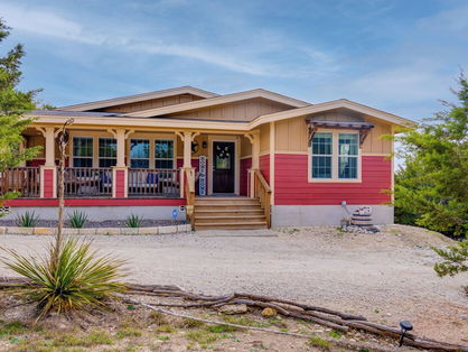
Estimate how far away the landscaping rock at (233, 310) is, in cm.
416.8
